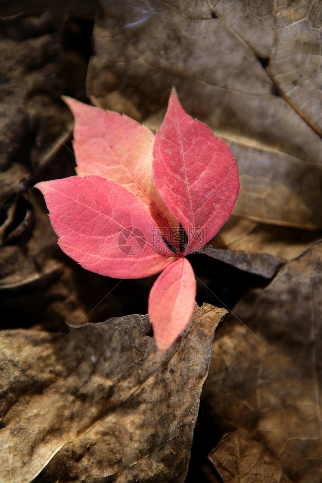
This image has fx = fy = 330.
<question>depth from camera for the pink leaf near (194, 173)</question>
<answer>Around 10.7 cm.</answer>
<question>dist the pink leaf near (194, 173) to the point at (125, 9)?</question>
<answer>Just about 7.7 cm.</answer>
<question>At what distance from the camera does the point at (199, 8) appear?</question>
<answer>I'd estimate 12.6 cm.</answer>
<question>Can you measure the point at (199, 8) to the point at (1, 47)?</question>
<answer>That's roughly 8.0 cm.</answer>
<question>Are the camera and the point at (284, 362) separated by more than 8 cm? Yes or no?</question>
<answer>yes</answer>
